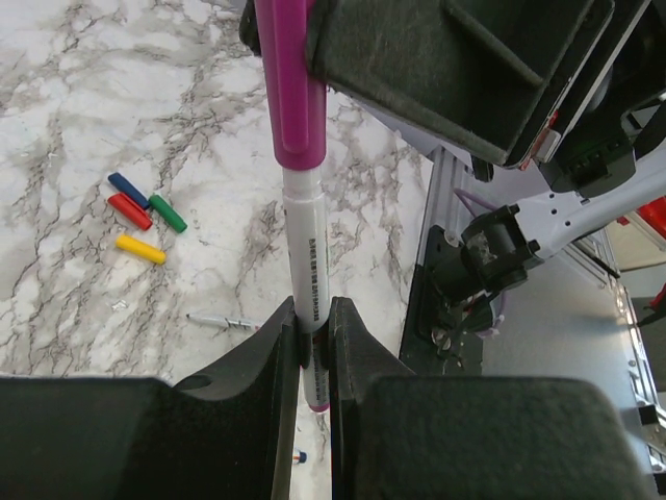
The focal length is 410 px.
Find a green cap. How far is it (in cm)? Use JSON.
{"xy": [156, 200], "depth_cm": 38.0}
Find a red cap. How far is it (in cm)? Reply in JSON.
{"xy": [121, 202], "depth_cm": 36.0}
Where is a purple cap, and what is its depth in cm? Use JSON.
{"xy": [297, 96], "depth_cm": 6.8}
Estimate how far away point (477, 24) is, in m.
0.090
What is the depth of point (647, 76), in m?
0.203
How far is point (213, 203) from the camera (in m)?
0.426
